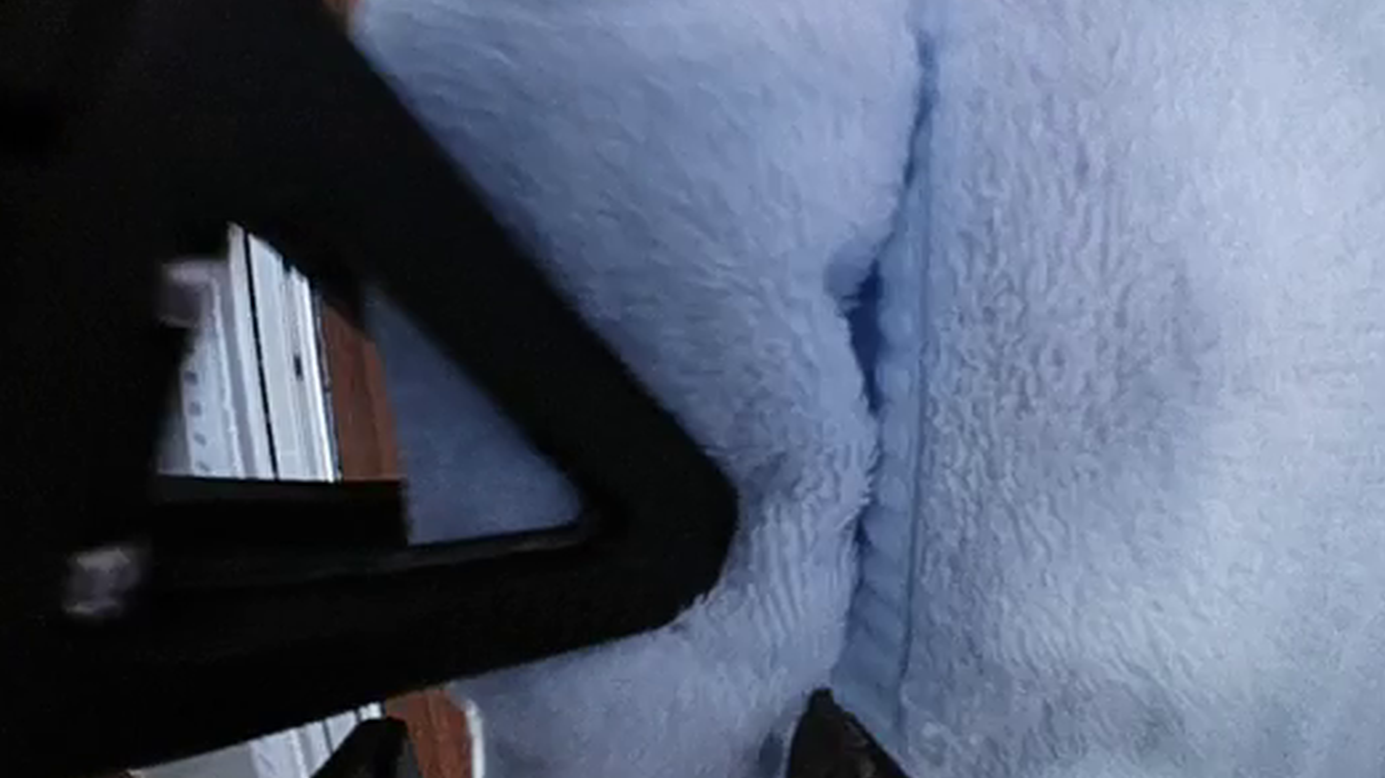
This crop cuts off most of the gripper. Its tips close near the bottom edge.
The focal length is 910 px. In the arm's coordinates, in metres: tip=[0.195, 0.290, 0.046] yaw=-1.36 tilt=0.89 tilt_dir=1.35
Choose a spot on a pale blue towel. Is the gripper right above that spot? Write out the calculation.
Pale blue towel: at (1058, 315)
Where the gripper would land: (617, 757)
Gap right in the image ≈ 0.030 m
Gap up in the image ≈ 0.049 m
Image right, in the arm's axes = (cos(yaw), sin(yaw)) = (cos(-1.36), sin(-1.36)) = (0.209, -0.978)
Image up, in the arm's axes = (-sin(yaw), cos(yaw)) = (0.978, 0.209)
Move = gap right × image right + gap up × image up = 0.030 × (0.209, -0.978) + 0.049 × (0.978, 0.209) = (0.054, -0.019) m
New position = tip + move = (0.195, 0.290) + (0.054, -0.019) = (0.249, 0.271) m
Distance to move = √(0.054² + (-0.019)²) = 0.057 m
Lined up (within 0.02 m)? 0.057 ≥ 0.02, so no
